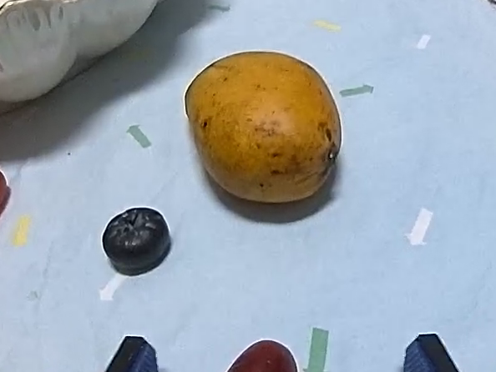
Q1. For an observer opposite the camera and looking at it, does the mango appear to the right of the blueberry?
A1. No.

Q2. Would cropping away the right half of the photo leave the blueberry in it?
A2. Yes.

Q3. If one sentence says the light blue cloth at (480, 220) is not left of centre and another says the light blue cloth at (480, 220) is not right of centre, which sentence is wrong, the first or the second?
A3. The second.

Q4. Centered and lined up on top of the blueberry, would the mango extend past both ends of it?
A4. Yes.

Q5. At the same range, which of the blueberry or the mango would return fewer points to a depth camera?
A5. The blueberry.

